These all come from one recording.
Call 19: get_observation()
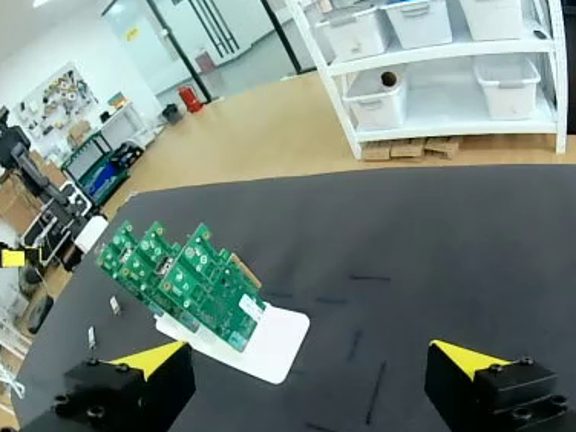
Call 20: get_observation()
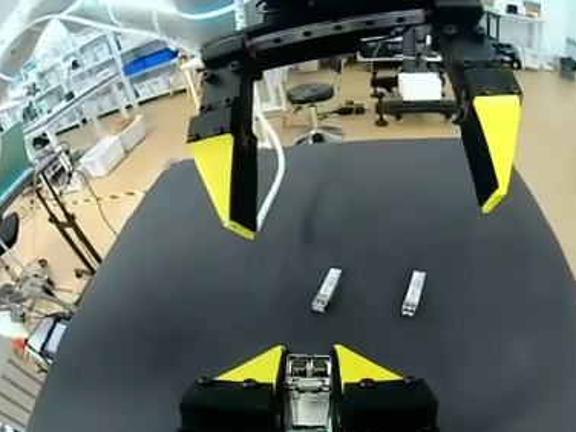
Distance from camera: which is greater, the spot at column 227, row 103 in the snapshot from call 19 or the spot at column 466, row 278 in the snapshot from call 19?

The spot at column 227, row 103 in the snapshot from call 19.

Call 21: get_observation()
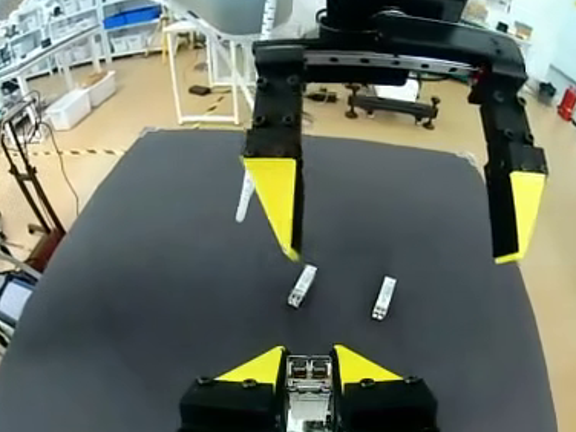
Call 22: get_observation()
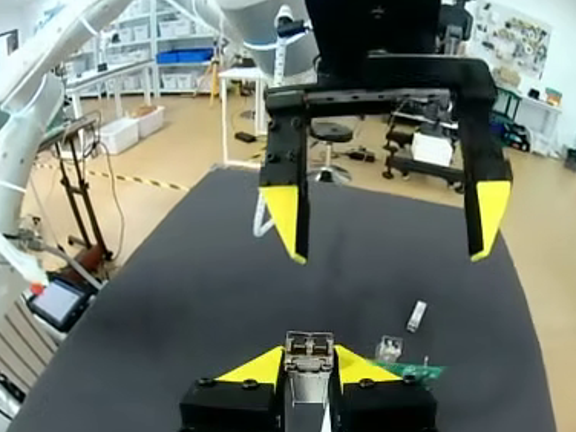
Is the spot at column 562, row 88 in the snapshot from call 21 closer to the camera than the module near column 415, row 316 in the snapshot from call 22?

No.

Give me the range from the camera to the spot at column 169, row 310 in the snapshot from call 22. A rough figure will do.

42 centimetres.

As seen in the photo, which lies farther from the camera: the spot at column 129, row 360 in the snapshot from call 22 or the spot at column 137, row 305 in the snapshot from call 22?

The spot at column 137, row 305 in the snapshot from call 22.

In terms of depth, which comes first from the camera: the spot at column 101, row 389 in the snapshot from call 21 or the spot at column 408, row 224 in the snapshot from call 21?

The spot at column 101, row 389 in the snapshot from call 21.

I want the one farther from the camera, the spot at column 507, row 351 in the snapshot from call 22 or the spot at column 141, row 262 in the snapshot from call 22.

The spot at column 141, row 262 in the snapshot from call 22.

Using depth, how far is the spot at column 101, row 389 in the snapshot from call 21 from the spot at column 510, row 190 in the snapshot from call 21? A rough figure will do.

38 centimetres.

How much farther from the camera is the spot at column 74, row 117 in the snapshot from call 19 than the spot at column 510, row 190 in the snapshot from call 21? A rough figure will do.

363 centimetres.

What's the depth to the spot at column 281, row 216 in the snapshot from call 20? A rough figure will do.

46 centimetres.

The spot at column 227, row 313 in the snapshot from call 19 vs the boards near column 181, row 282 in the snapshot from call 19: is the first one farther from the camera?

Yes.

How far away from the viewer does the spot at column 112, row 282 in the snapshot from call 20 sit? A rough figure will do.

43 centimetres.

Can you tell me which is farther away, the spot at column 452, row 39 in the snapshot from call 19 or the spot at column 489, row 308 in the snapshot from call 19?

The spot at column 452, row 39 in the snapshot from call 19.

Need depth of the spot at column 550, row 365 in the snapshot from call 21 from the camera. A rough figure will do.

91 centimetres.

